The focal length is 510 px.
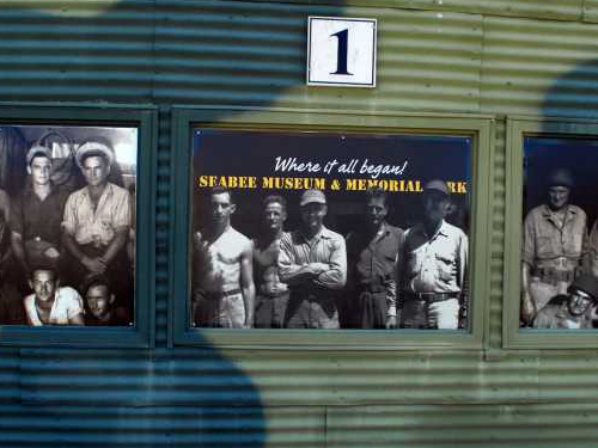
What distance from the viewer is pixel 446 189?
3.33 metres

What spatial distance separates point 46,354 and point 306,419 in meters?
1.69

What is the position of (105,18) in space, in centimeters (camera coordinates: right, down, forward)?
(-120, -128, 320)

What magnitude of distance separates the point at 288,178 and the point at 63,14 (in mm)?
1717

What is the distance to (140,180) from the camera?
3.20 m

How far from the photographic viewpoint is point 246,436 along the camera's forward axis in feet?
10.7

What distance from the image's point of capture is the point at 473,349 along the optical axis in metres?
3.31

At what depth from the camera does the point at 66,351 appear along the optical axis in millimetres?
3212

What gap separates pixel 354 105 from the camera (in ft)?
10.7

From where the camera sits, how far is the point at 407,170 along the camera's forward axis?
10.9 feet

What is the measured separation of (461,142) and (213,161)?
5.27 feet

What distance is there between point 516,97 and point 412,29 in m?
0.81

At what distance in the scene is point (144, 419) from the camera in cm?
323

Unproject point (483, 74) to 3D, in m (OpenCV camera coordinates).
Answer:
(1.21, -0.97, 3.32)

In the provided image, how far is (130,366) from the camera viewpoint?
10.6 feet

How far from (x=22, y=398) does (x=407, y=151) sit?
2.88 metres

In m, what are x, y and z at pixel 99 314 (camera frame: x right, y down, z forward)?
(-1.26, 0.58, 3.26)

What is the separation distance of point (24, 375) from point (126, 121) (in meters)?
1.71
